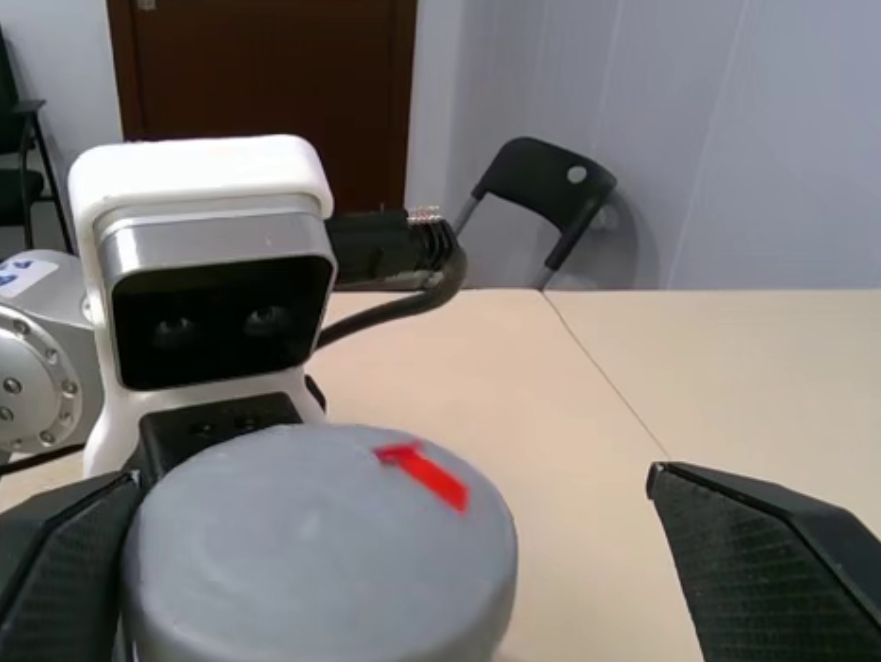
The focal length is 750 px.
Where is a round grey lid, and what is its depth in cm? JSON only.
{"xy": [310, 591], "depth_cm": 7.9}
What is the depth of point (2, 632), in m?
0.062
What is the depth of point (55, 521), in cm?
7.4
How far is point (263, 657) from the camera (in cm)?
7.5
